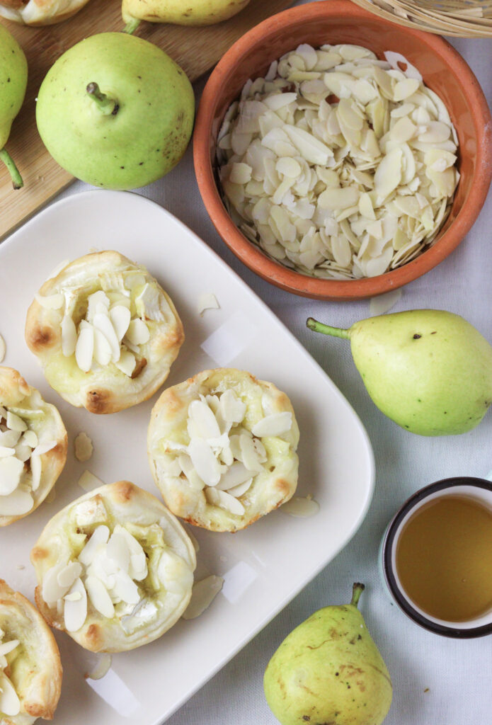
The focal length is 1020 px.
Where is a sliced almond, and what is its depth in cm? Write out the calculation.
Location: (204, 461)
Endpoints: (193, 438), (215, 484)
Size in pixels = √((215 − 193)² + (484 − 438)²) = 51 px
Real size ≈ 2.1 cm
Distance from the camera = focal length × real size ÷ size in pixels = 1020 × 2.1 ÷ 51 = 42.0 cm
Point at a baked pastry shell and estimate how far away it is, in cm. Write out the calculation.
Location: (119, 512)
Endpoints: (94, 651), (129, 482)
Size in pixels = √((129 − 94)² + (651 − 482)²) = 173 px
Real size ≈ 7.0 cm
Distance from the camera = focal length × real size ÷ size in pixels = 1020 × 7.0 ÷ 173 = 41.3 cm
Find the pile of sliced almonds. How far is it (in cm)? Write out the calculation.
Location: (338, 162)
Endpoints: (223, 123), (452, 200)
Size in pixels = √((452 − 223)² + (200 − 123)²) = 242 px
Real size ≈ 10.5 cm
Distance from the camera = focal length × real size ÷ size in pixels = 1020 × 10.5 ÷ 242 = 44.3 cm
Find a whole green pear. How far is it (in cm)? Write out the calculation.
Location: (116, 111)
Endpoints: (44, 78), (185, 146)
Size in pixels = √((185 − 44)² + (146 − 78)²) = 157 px
Real size ≈ 6.2 cm
Distance from the camera = focal length × real size ÷ size in pixels = 1020 × 6.2 ÷ 157 = 40.3 cm
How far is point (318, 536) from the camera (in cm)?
43.9
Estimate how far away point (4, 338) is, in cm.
45.0
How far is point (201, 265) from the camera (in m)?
0.448
